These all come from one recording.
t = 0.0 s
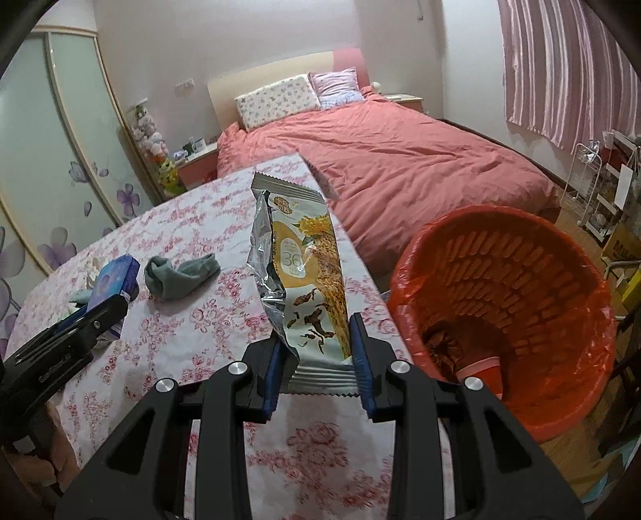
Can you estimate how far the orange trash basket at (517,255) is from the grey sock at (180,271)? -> 0.43 meters
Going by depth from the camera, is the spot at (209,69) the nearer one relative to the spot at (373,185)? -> No
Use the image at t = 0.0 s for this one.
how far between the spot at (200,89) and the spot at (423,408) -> 2.45 meters
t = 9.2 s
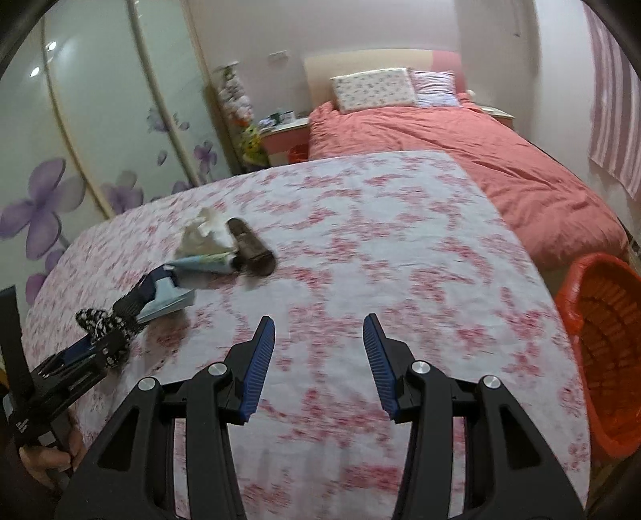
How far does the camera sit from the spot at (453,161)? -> 0.36 meters
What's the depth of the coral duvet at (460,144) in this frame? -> 1.03 meters
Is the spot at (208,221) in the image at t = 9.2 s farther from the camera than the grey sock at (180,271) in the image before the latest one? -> Yes
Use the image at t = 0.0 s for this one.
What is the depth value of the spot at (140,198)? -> 1.69 meters
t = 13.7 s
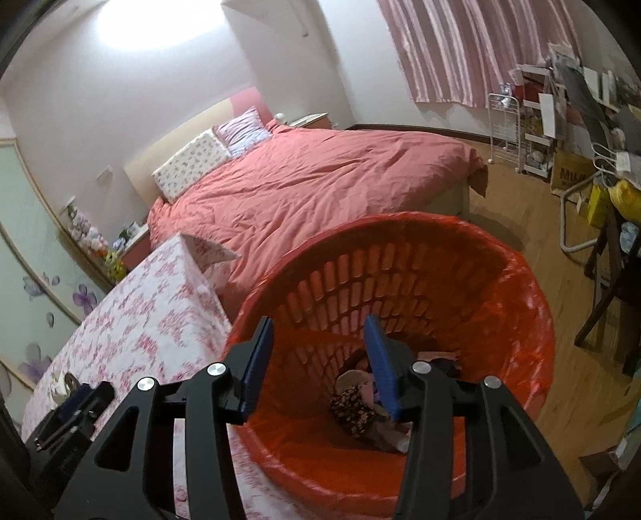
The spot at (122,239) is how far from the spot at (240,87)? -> 1.80 meters
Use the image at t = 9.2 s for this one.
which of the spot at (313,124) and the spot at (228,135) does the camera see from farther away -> The spot at (228,135)
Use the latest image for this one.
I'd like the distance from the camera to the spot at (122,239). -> 1.65 meters
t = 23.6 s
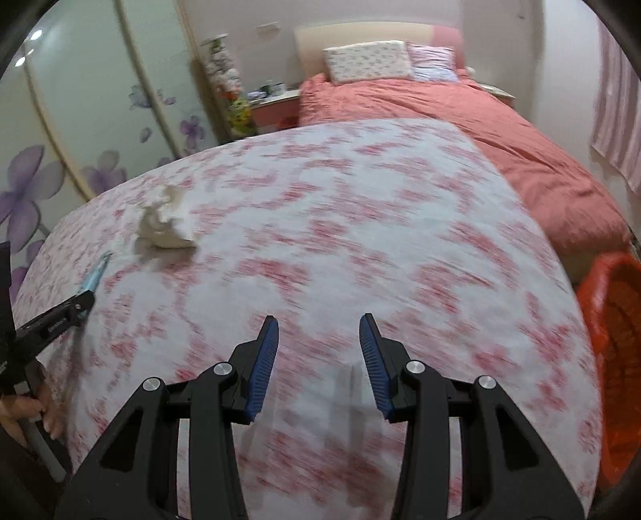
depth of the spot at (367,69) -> 1.42 meters
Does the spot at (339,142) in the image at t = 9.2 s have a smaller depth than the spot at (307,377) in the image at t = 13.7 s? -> No
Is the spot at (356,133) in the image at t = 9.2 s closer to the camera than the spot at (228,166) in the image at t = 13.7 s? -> Yes
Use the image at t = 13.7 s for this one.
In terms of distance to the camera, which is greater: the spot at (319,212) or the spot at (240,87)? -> The spot at (240,87)
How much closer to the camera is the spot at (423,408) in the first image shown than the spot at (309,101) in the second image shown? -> 1.83 meters
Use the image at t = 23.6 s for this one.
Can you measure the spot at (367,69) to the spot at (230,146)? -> 1.71 meters
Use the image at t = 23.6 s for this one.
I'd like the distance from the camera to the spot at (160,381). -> 0.06 meters
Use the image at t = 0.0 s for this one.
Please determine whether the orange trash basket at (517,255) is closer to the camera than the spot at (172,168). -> Yes
